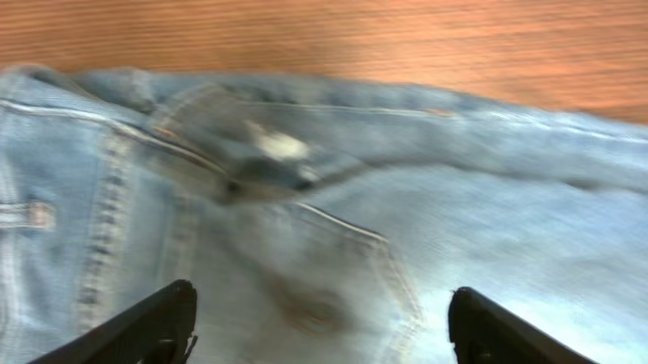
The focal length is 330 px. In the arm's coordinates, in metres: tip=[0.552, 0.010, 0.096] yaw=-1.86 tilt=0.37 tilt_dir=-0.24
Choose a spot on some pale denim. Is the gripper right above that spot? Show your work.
Pale denim: at (336, 197)
Spot straight below the gripper: (327, 224)
Gap right in the picture: about 0.006 m
Gap up in the picture: about 0.016 m
Picture right, in the arm's axes = (cos(yaw), sin(yaw)) = (cos(-1.86), sin(-1.86)) = (-0.285, -0.958)
Picture up, in the arm's axes = (-sin(yaw), cos(yaw)) = (0.958, -0.285)
Move = gap right * picture right + gap up * picture up = 0.006 * (-0.285, -0.958) + 0.016 * (0.958, -0.285) = (0.014, -0.010) m
Goal = tip + move = (0.552, 0.010) + (0.014, -0.010) = (0.566, 0.000) m
Distance to move = sqrt(0.014^2 + (-0.010)^2) = 0.017 m
Lined up (within 0.02 m)? 0.017 < 0.02, so yes
